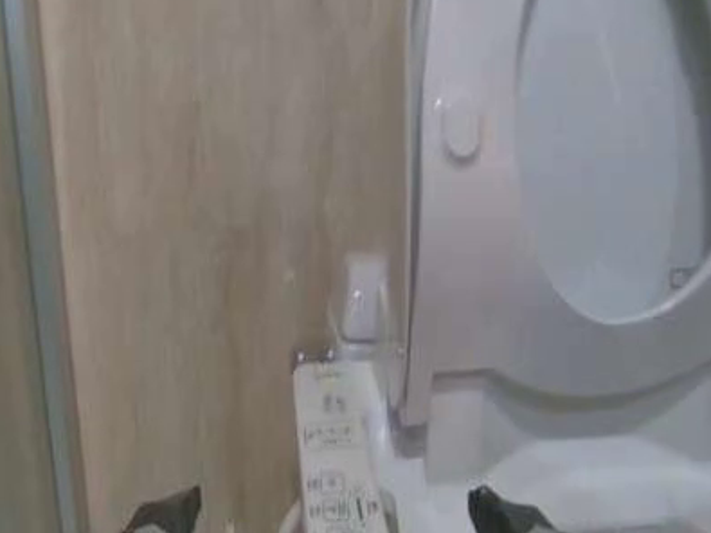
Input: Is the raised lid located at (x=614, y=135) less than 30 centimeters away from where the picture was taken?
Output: No.
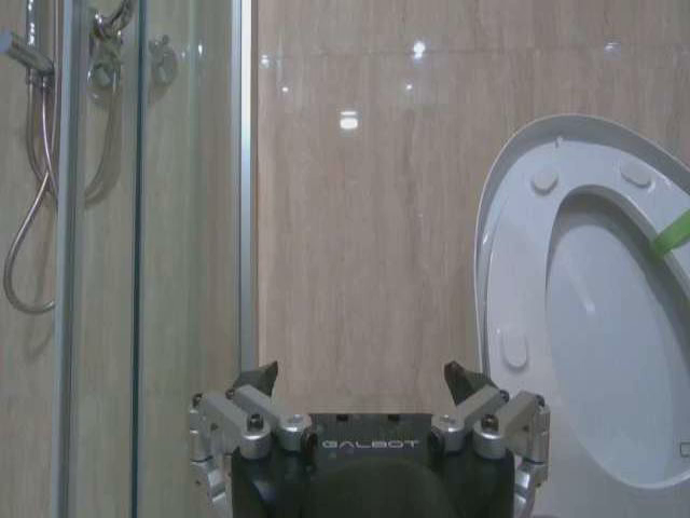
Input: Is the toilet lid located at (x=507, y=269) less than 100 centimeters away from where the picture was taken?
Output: Yes.
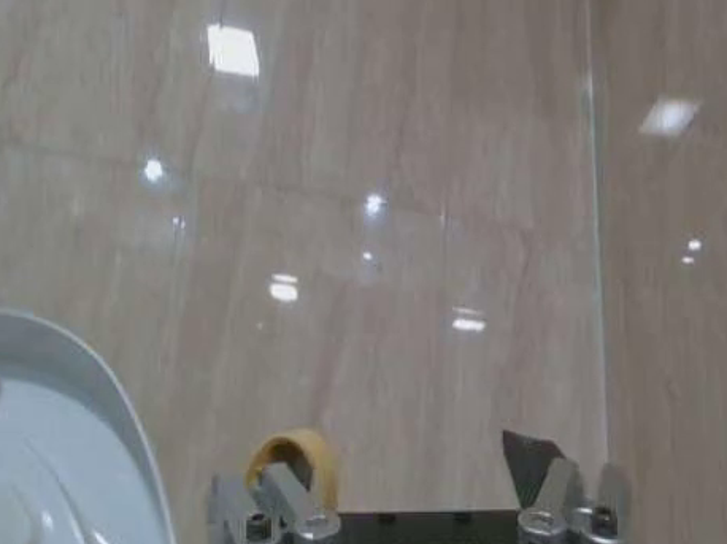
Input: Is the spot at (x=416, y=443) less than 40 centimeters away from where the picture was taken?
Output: No.
